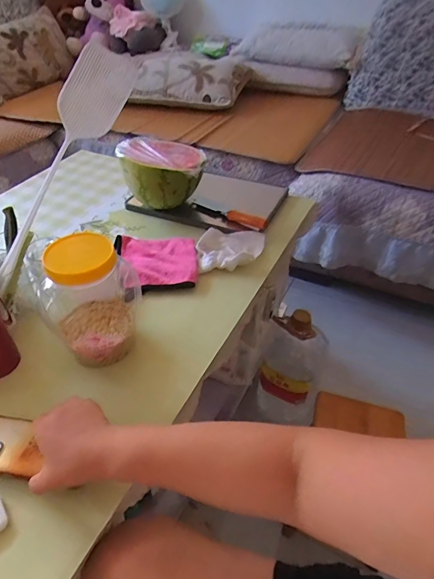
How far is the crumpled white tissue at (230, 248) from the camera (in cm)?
81.3
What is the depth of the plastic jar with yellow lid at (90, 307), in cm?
59.5
